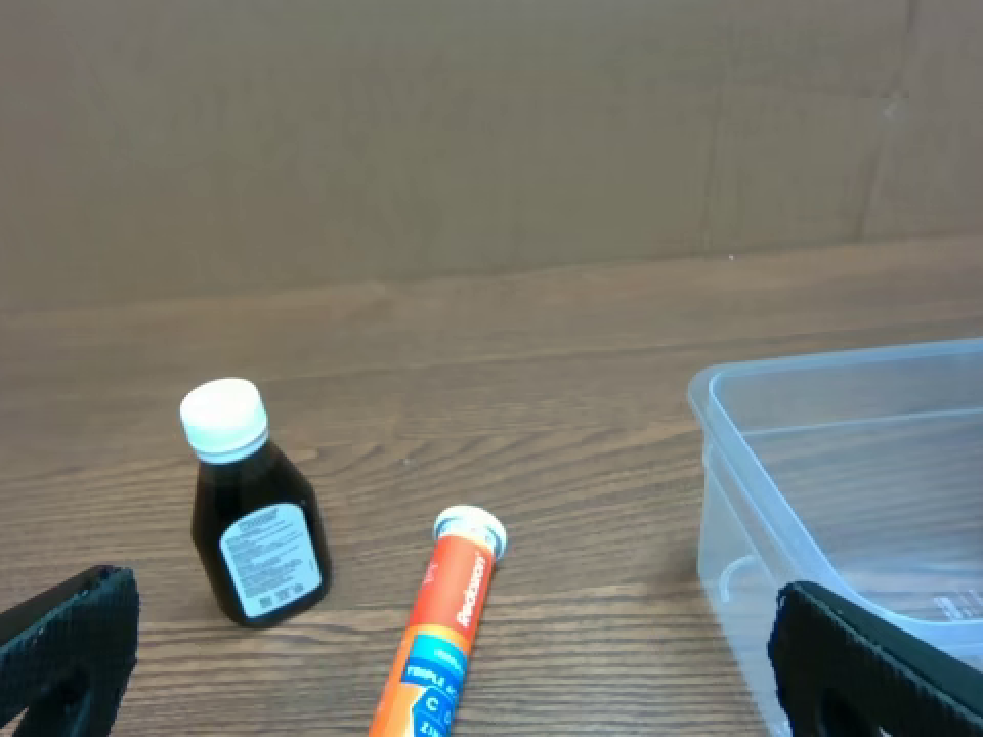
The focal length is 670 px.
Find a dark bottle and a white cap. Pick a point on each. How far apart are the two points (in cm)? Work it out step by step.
Dark bottle: pixel (257, 523), depth ≈ 26.7 cm
White cap: pixel (226, 418), depth ≈ 25.2 cm
Difference across the image ≈ 4.4 cm
Depth difference = 26.7 − 25.2 = 1.5 cm
Straight-line distance = √(difference across the image² + depth difference²) = √(4.4² + 1.5²) = 4.6 cm
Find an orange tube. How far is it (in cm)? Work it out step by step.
Pixel: (431, 668)
Edge pixels: (410, 617), (474, 638)
Span in the image = √((474 − 410)² + (638 − 617)²) = 67 px
Actual span ≈ 2.6 cm
Depth = focal length × actual span / span in the image = 670 × 2.6 / 67 = 26.0 cm
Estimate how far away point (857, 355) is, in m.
0.262
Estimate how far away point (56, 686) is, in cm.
7.7
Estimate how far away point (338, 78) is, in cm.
52.3
